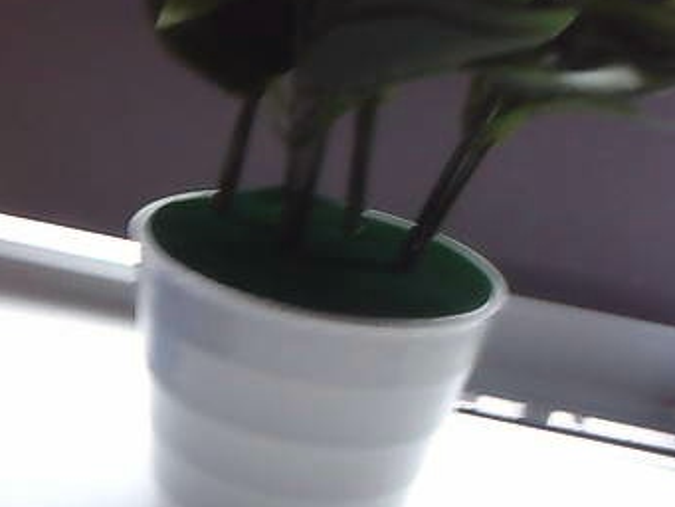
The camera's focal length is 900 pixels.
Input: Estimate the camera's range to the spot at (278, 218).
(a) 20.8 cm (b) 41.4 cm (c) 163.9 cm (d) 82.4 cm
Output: (b) 41.4 cm
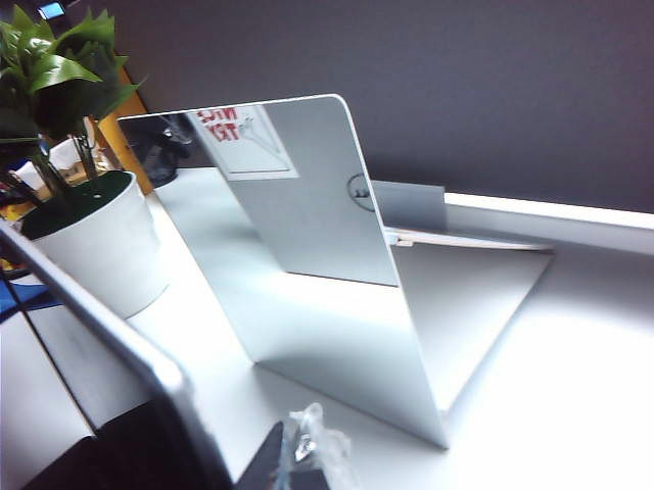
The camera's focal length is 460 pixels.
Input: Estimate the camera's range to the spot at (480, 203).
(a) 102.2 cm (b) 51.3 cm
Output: (b) 51.3 cm
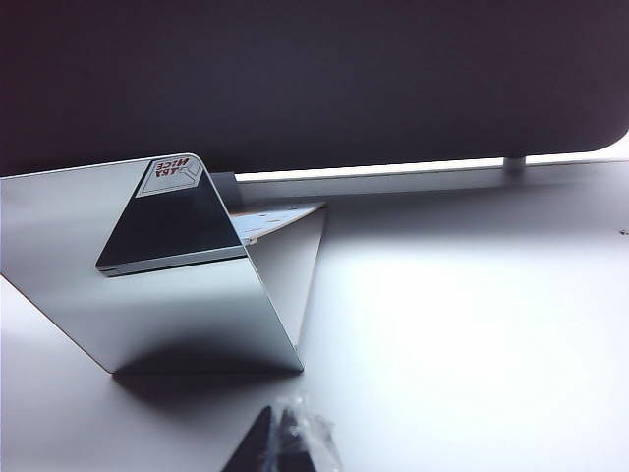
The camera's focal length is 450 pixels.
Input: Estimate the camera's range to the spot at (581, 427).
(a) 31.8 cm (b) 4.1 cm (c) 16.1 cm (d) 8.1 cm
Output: (a) 31.8 cm
